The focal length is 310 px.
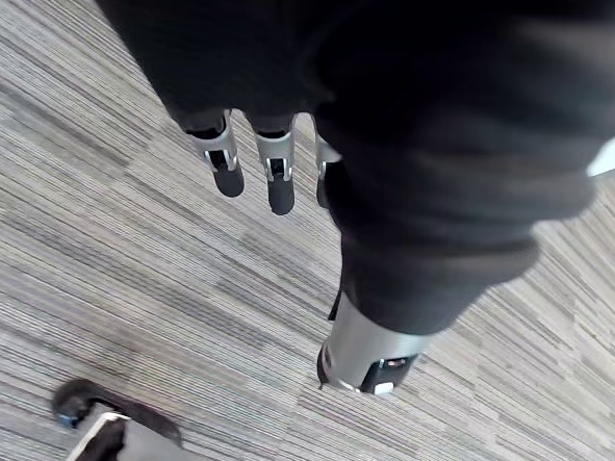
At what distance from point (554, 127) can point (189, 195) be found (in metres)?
0.556

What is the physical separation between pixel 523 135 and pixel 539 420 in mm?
1122

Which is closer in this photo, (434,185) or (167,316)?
(434,185)

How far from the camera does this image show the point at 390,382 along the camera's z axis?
13.4 centimetres

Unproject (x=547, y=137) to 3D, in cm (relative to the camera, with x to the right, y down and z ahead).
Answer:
(4.9, -1.9, 6.3)

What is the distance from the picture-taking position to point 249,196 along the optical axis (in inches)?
23.83

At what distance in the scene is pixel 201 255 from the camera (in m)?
0.542

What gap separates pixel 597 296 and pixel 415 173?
1.562 m

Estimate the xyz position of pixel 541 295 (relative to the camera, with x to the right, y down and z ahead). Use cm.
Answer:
(74.6, 20.6, 96.5)

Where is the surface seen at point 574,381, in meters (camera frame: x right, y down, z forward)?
(0.845, 0.476, 0.938)

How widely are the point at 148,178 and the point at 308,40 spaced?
536 millimetres

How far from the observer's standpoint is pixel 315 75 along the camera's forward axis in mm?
70

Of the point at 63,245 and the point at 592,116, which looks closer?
the point at 592,116

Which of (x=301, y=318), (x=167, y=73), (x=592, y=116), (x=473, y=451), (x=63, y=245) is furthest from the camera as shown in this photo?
(x=473, y=451)

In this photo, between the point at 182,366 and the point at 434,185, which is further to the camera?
the point at 182,366

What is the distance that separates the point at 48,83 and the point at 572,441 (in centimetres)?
149.6

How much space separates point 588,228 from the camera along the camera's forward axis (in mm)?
1249

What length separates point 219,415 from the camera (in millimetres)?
498

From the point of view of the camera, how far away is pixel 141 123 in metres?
0.546

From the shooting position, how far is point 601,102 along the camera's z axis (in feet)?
0.198

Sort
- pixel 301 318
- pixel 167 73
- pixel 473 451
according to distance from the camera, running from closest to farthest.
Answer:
1. pixel 167 73
2. pixel 301 318
3. pixel 473 451

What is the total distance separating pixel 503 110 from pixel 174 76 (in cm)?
7.8

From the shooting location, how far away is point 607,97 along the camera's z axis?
6.0 centimetres
